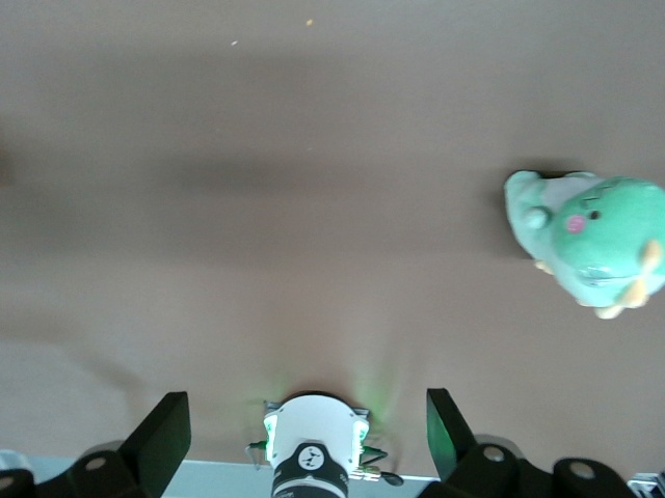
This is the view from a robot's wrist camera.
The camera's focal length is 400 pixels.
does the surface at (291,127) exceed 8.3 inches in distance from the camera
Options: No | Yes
Yes
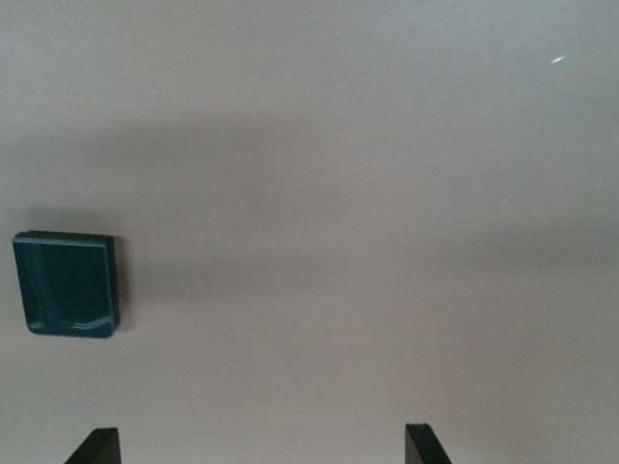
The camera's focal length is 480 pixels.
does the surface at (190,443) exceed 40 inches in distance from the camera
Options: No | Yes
No
